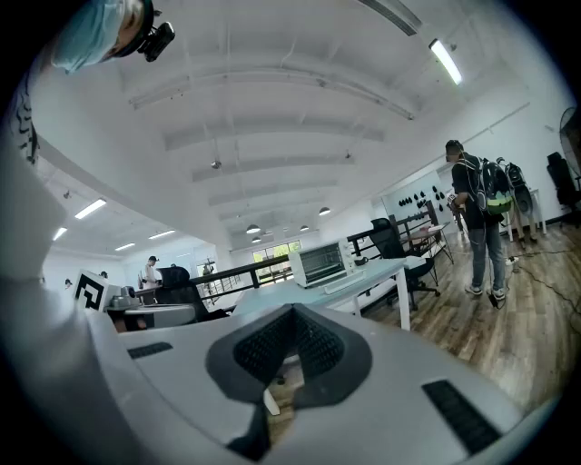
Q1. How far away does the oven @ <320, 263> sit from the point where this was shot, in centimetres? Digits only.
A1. 120.4

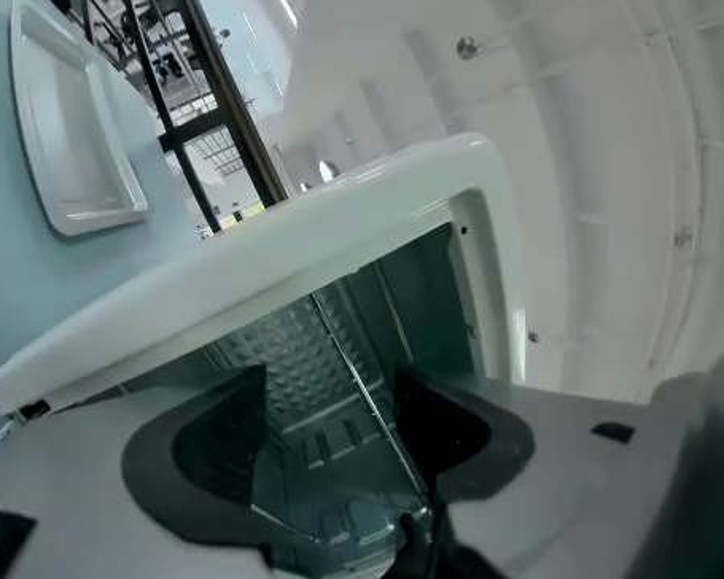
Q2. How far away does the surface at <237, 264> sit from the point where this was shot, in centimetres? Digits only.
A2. 6.1

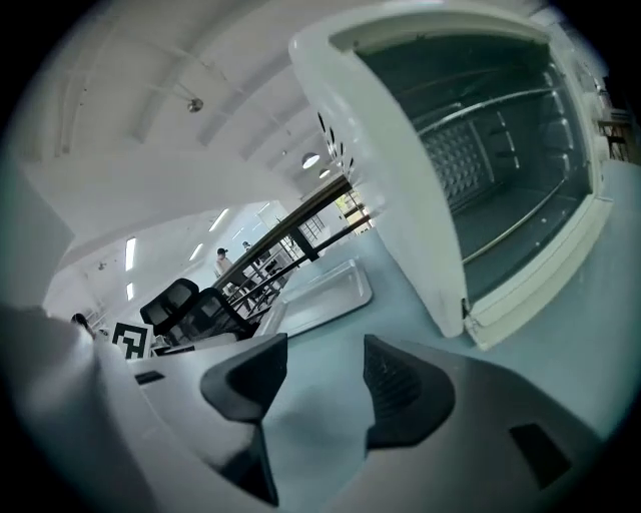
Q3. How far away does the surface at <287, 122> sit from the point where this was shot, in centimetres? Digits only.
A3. 300.1

